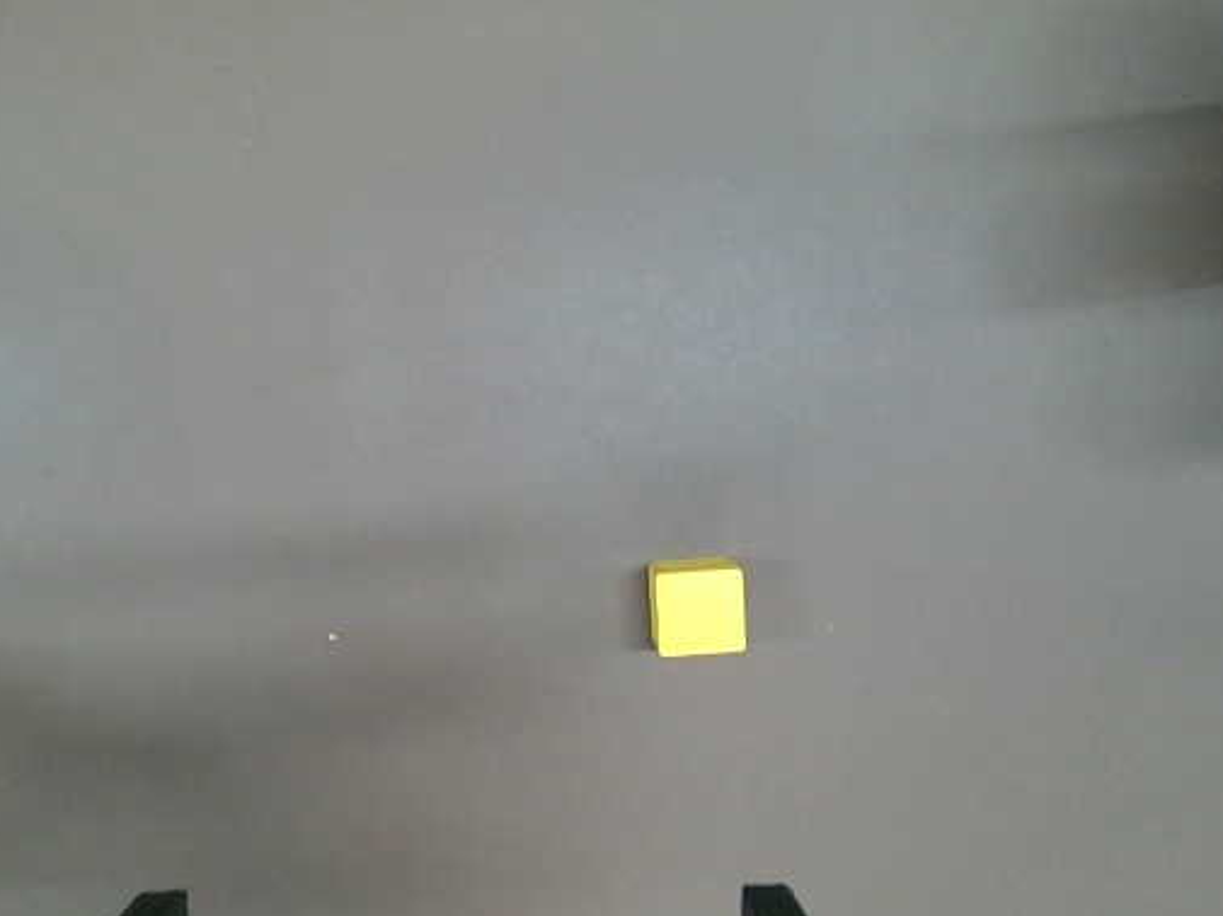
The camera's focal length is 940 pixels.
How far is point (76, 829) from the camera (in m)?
0.618
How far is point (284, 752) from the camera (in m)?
0.603
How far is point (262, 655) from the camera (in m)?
0.593
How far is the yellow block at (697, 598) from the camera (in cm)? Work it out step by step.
Real size ~ 5.4 cm
Edge pixels: (695, 558), (700, 652)
Apparent size = sqrt((700 - 695)**2 + (652 - 558)**2) = 94 px
Distance = focal length * real size / apparent size = 940 * 5.4 / 94 = 54.0 cm
